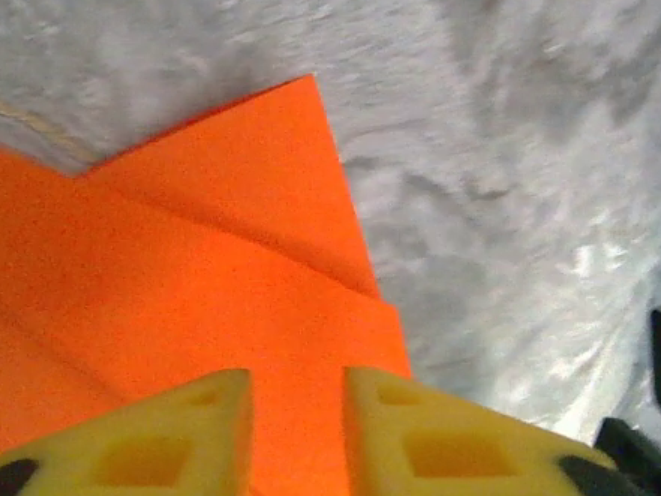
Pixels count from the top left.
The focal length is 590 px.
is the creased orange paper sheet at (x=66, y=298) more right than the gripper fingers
No

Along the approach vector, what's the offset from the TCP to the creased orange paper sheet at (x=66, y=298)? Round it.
2 cm

